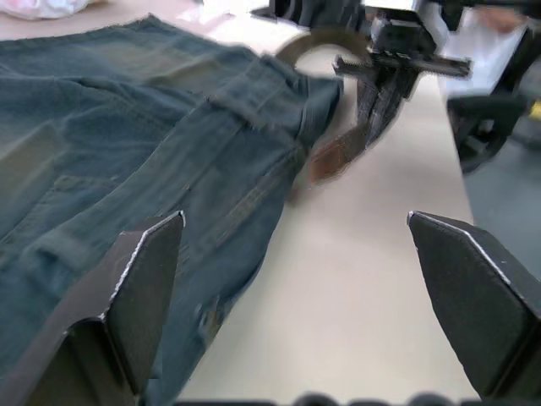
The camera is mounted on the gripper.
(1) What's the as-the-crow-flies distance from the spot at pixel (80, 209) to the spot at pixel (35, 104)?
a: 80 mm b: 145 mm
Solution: b
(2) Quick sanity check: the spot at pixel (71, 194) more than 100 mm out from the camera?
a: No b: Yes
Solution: b
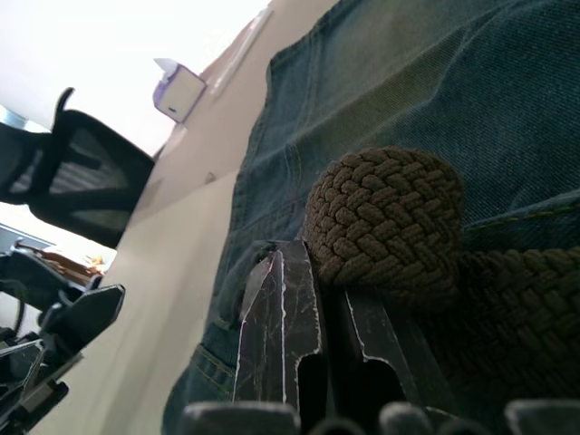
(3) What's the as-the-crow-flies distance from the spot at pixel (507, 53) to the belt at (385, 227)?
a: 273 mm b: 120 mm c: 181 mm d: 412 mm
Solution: b
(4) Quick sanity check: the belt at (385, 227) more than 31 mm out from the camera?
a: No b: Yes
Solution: b
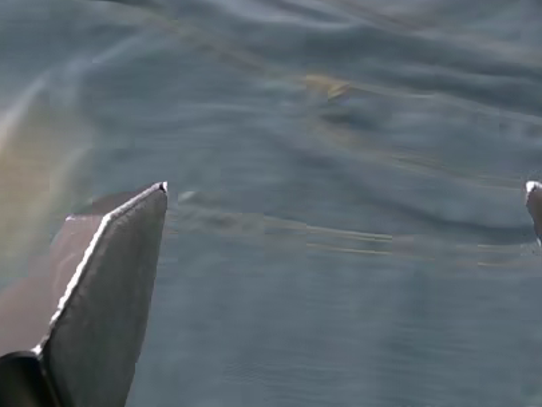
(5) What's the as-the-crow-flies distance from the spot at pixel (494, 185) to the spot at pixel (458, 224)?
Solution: 28 mm.
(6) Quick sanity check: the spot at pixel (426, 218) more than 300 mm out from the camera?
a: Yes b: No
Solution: b
